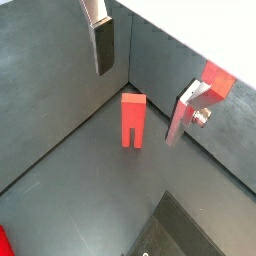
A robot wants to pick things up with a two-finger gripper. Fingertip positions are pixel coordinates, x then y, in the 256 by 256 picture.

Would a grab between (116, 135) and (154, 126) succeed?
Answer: No

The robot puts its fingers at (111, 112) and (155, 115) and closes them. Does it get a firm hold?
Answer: Yes

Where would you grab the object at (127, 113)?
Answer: [[109, 111], [157, 118]]

